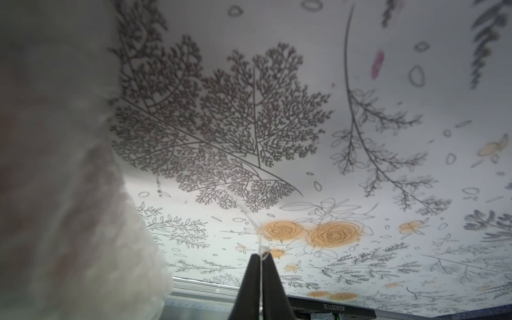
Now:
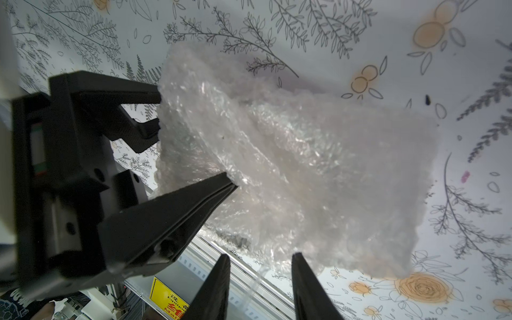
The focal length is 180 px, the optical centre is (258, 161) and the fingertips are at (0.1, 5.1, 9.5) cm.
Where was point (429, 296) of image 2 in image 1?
[341, 240]
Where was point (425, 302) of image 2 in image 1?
[338, 246]
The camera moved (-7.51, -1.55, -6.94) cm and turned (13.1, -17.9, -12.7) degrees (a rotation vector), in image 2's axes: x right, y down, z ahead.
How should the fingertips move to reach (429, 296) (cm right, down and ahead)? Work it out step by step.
Same point in image 1: (341, 240)
Lens distortion: small
Without the rotation = (341, 240) rotated by (-13.1, 17.9, 12.7) degrees = (413, 357)
Parallax in y = 357 − 296 = 61 px
Pixels from centre = 357 − 161 = 196 px
Depth = (focal length × move down − pixels from centre × move ahead) ÷ parallax = (180 × (-1.55) − 196 × (-6.94)) ÷ 61 = (-279 − (-1360.24)) ÷ 61 = 1081.24 ÷ 61 = 17.7 cm
Right of the camera ≈ 16.9 cm
Down from the camera ≈ 12.5 cm
From the fingertips = (right, down, depth) − fingertips = (16.9, 12.5, 17.7) − (0.1, 5.1, 9.5) = (16.8, 7.4, 8.2) cm
Is that point where the fingertips would close? no
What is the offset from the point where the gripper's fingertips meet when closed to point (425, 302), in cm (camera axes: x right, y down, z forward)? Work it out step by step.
Same point in image 1: (338, 246)
Lens distortion: small
Without the rotation = (338, 246) rotated by (-13.1, 17.9, 12.7) degrees = (407, 365)
Parallax in y = 365 − 302 = 63 px
Pixels from centre = 365 − 161 = 204 px
Depth = (focal length × move down − pixels from centre × move ahead) ÷ parallax = (180 × (-1.55) − 204 × (-6.94)) ÷ 63 = (-279 − (-1415.76)) ÷ 63 = 1136.76 ÷ 63 = 18.0 cm
Right of the camera ≈ 16.8 cm
Down from the camera ≈ 13.3 cm
From the fingertips = (right, down, depth) − fingertips = (16.8, 13.3, 18.0) − (0.1, 5.1, 9.5) = (16.7, 8.2, 8.5) cm
Is that point where the fingertips would close? no
